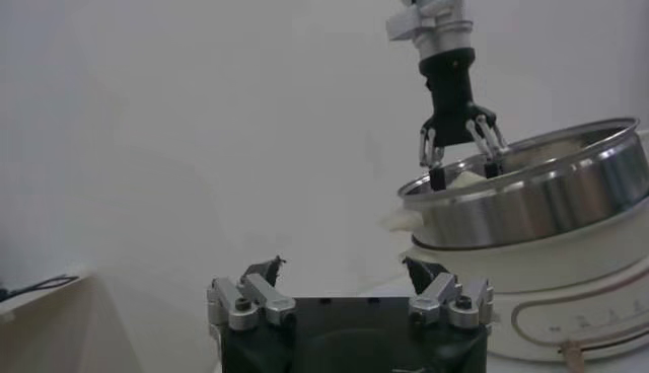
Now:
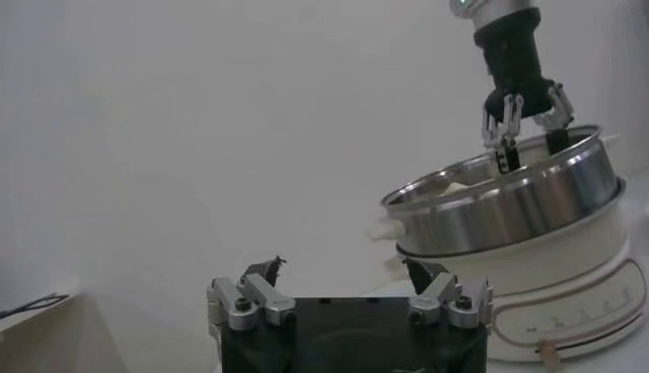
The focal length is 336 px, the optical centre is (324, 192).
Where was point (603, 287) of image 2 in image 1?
[634, 288]
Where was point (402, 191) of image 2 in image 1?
[418, 182]
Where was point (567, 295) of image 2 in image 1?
[594, 294]
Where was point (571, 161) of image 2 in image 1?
[604, 155]
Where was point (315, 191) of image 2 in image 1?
[327, 181]
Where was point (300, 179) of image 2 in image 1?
[312, 169]
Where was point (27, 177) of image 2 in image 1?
[39, 158]
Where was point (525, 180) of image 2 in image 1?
[553, 174]
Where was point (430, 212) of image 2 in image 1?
[449, 204]
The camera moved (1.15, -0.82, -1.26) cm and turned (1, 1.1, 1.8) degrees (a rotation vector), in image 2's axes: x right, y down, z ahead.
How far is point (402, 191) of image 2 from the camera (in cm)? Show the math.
Match in image 1: (418, 182)
Lens distortion: small
Without the rotation = (418, 182) rotated by (-1, -1.1, -1.8) degrees = (411, 185)
Shift in x = 411 − 402 = 9 px, too small to triangulate
Depth ≈ 55.2 cm
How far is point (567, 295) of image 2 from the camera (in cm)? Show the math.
Match in image 1: (594, 294)
Lens distortion: small
Without the rotation = (594, 294) rotated by (-1, -1.1, -1.8) degrees = (588, 290)
Shift in x = 588 − 567 = 21 px
Pixels from centre = 588 − 324 = 264 px
Depth = (focal length × move right − pixels from centre × move ahead) / shift = (336 × 1.15 − 264 × (-1.26)) / 21 = (386.4 − (-332.64)) / 21 = 719.04 / 21 = 34.2 cm
